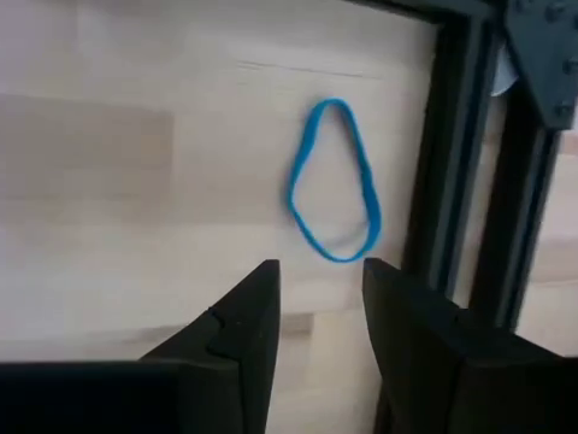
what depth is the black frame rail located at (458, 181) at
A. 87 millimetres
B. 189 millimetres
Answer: B
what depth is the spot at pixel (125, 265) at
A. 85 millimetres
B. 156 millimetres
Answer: B
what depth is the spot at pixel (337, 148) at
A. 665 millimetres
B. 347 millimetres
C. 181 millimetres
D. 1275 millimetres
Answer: C
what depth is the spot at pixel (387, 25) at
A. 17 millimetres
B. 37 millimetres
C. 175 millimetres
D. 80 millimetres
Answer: C
